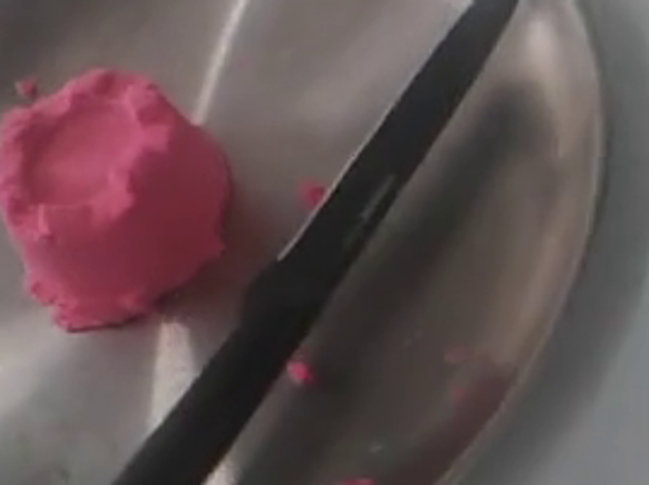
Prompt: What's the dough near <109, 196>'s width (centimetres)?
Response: 7

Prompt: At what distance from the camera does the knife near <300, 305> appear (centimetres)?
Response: 31

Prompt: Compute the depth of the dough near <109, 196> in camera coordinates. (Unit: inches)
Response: 13

